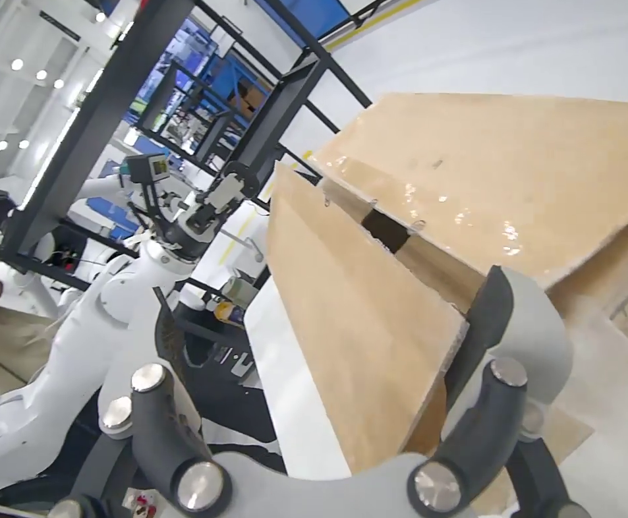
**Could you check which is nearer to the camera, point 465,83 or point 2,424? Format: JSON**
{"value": "point 2,424"}

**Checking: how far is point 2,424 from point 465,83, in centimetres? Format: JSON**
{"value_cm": 191.4}

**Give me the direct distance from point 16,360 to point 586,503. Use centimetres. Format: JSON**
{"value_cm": 101.2}

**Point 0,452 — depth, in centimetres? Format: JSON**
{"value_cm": 46.9}

